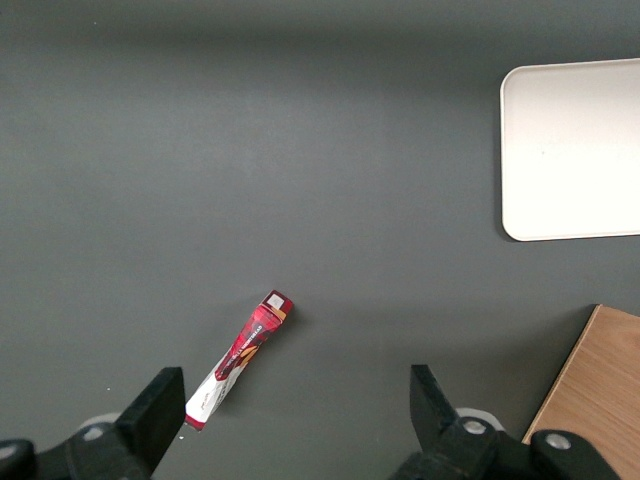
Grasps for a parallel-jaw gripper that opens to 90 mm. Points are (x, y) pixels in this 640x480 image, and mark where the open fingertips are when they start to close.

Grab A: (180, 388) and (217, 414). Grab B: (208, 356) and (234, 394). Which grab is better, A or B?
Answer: B

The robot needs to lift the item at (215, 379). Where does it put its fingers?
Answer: [[217, 352], [241, 370]]

